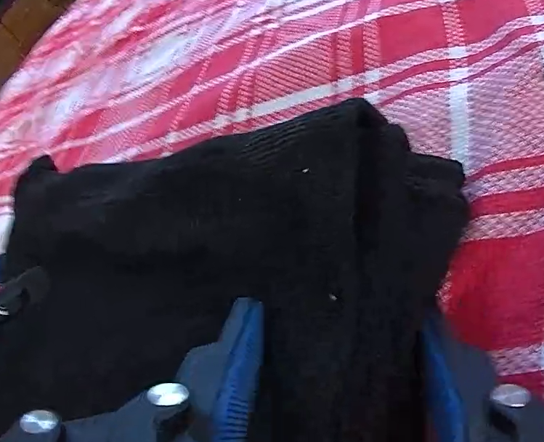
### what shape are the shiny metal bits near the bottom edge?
small and roundish

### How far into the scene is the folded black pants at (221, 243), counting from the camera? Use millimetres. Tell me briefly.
About 139 millimeters from the camera.

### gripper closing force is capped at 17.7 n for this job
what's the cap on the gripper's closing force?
17.7 n

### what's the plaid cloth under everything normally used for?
covering a surface

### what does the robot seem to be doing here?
it seems to be handling or folding a piece of dark fabric.

